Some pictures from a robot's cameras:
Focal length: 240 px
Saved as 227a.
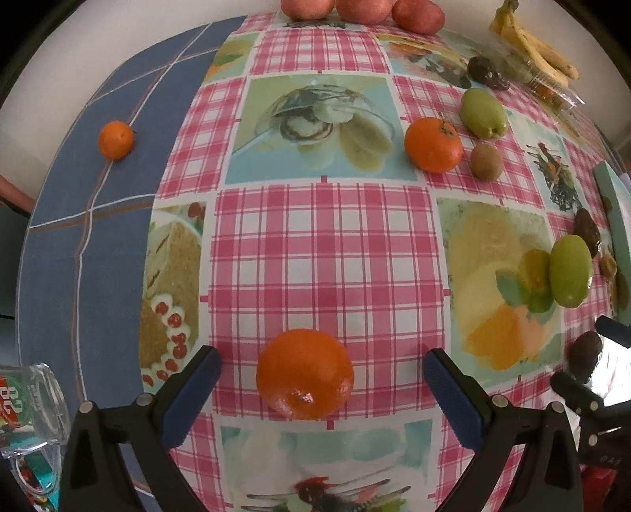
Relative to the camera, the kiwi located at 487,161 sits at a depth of 11.4 cm.
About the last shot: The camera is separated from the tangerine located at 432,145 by 10.7 cm.
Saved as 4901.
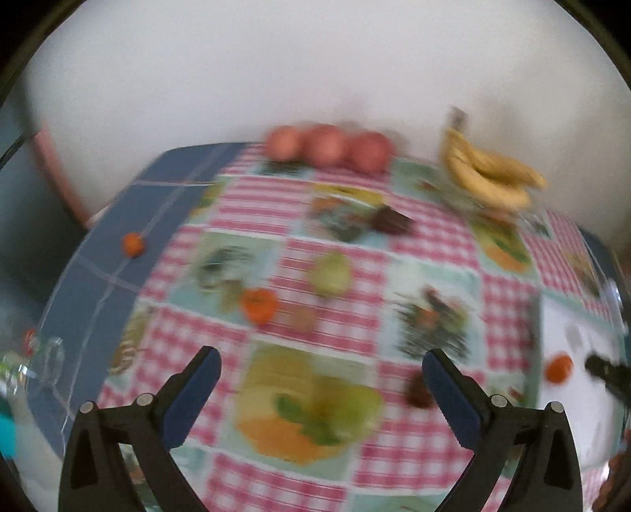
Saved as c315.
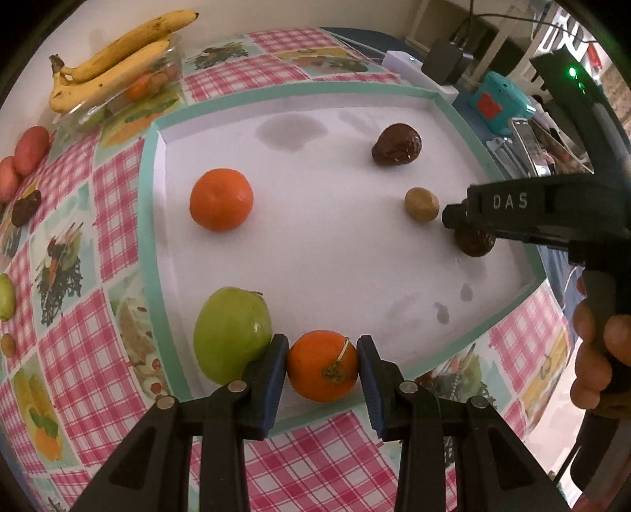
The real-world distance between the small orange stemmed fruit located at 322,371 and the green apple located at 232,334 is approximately 4.1 cm.
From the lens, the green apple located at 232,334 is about 9.5 cm away.
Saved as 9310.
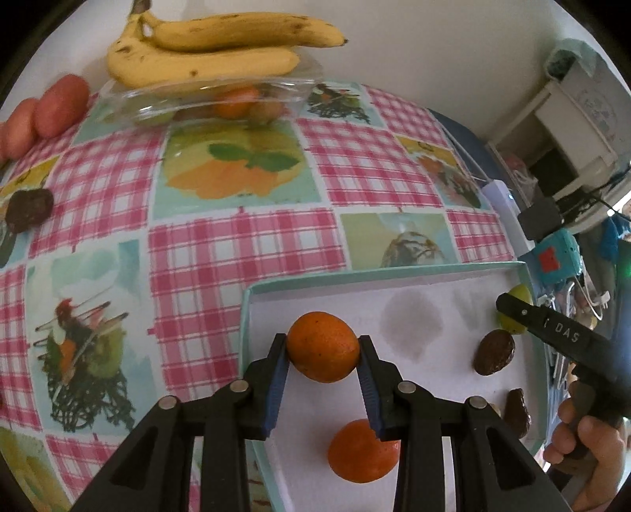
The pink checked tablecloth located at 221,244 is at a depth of 13.3 cm.
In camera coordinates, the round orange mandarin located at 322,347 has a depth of 9.6 cm.
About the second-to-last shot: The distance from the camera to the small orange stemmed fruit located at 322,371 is 9.6 cm.
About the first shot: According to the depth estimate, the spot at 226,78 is 15.0 cm from the camera.
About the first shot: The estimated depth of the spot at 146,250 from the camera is 12.0 cm.
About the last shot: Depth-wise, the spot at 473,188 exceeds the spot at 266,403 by 19.6 cm.
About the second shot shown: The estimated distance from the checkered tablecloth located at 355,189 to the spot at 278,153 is 15.1 cm.
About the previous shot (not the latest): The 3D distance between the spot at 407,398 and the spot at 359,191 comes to 14.4 cm.
